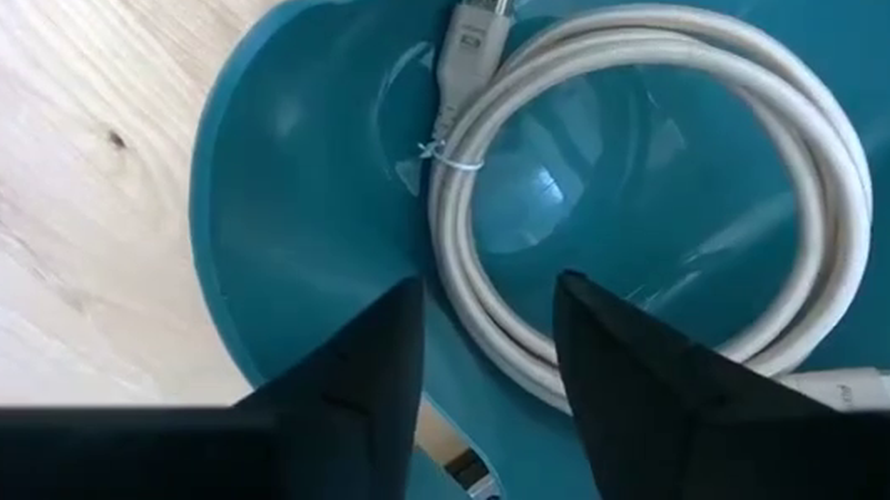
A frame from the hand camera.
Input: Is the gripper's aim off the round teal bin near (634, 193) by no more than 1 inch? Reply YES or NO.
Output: NO
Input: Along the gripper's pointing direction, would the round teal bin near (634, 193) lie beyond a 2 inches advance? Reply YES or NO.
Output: YES
